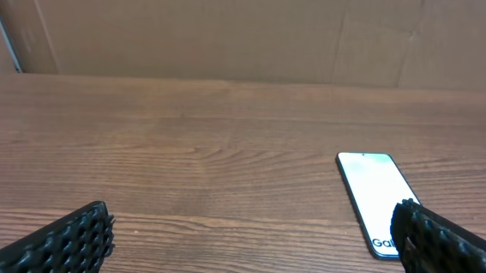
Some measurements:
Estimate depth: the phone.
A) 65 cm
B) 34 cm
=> B
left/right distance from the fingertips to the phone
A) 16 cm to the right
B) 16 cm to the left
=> A
